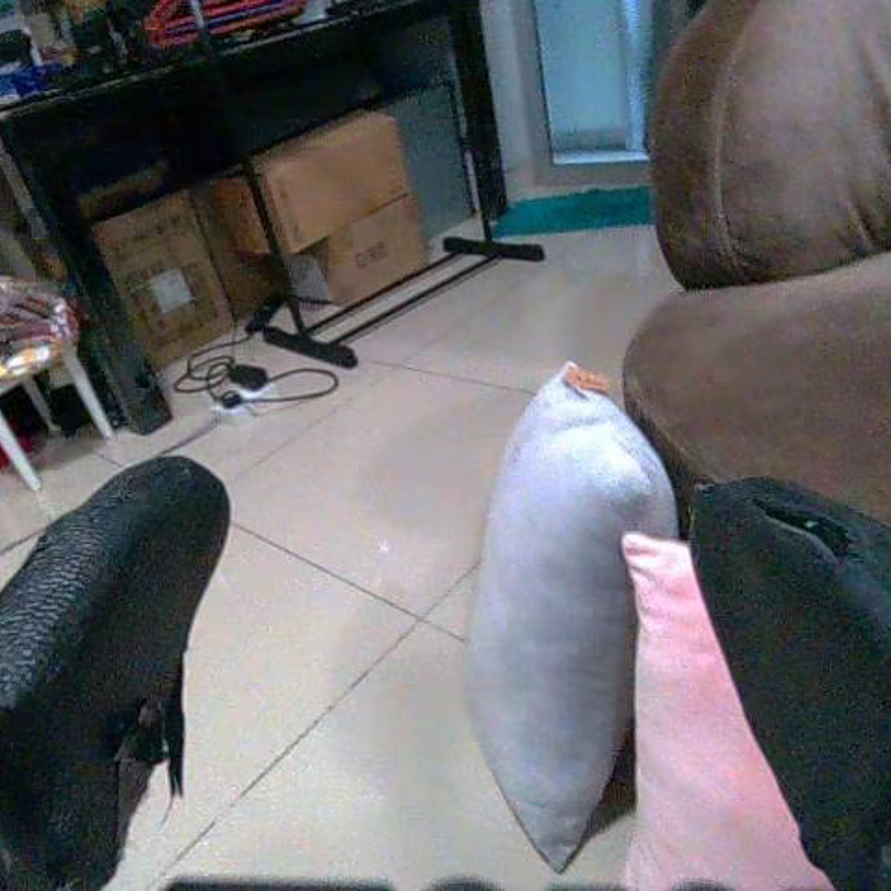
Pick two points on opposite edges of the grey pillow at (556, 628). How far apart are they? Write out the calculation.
Actual size ≈ 40.6 cm
Edges: (512, 810), (612, 401)
Apparent size = √((612 − 512)² + (810 − 401)²) = 421 px
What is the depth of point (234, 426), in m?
1.603
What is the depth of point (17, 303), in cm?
145.9
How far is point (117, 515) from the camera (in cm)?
7.9
